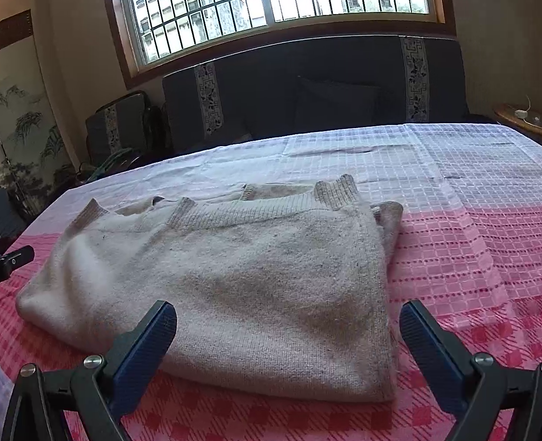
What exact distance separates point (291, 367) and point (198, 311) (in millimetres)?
86

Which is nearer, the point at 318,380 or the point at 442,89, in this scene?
the point at 318,380

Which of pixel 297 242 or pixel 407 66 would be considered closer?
pixel 297 242

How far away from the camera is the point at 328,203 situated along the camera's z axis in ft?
0.88

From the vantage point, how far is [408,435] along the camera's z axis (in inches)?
4.20

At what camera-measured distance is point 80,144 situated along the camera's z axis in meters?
1.76

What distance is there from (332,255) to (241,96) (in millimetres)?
1230

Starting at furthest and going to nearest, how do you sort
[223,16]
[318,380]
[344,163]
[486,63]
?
[223,16]
[486,63]
[344,163]
[318,380]

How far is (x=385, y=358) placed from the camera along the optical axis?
0.13 metres

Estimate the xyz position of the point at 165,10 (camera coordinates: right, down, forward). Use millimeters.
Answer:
(-755, -1442, 1348)

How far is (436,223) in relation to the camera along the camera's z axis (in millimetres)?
248

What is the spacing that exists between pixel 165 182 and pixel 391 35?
115.2 centimetres

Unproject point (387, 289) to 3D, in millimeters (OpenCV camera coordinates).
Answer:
(76, 45, 163)

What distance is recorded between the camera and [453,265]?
0.20 m

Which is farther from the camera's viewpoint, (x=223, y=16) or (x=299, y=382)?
(x=223, y=16)

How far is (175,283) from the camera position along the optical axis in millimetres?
220

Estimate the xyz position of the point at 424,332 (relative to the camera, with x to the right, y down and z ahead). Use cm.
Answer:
(5.5, 4.0, 8.0)

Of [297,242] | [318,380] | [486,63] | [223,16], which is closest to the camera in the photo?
[318,380]

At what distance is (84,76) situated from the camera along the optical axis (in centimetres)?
145.0

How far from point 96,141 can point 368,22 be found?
181.0 centimetres

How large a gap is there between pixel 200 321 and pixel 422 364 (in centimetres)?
15.5

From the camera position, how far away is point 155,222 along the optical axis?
30.8 centimetres

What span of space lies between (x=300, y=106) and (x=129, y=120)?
3.460 feet
